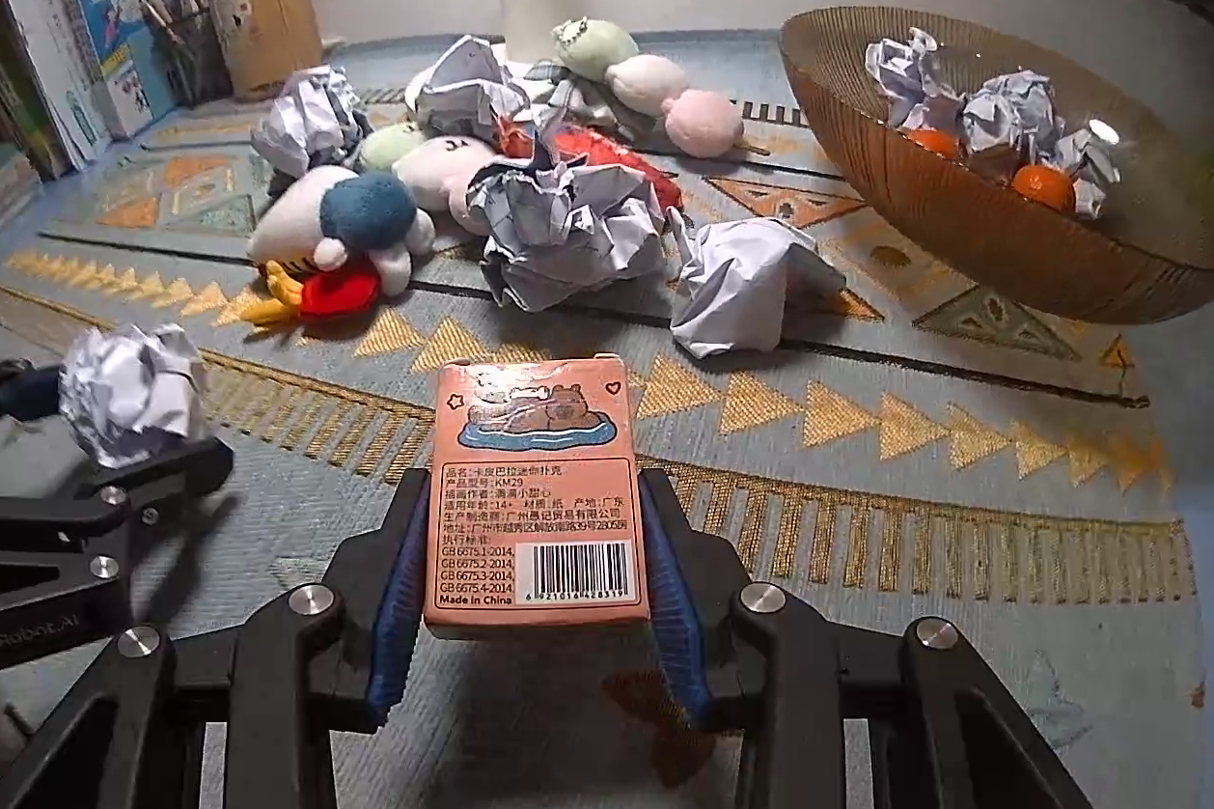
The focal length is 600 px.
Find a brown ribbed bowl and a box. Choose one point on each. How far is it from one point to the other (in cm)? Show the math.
Brown ribbed bowl: at (947, 212), depth: about 15.8 cm
Box: at (534, 478), depth: about 10.9 cm
Offset in the image plane: about 15.2 cm
Depth offset = 15.8 - 10.9 = 4.9 cm
Straight-line distance = sqrt(offset in the image plane^2 + depth offset^2) = sqrt(15.2^2 + 4.9^2) = 16.0 cm
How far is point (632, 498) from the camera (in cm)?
10.5
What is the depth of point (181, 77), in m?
0.493
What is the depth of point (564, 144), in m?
0.245
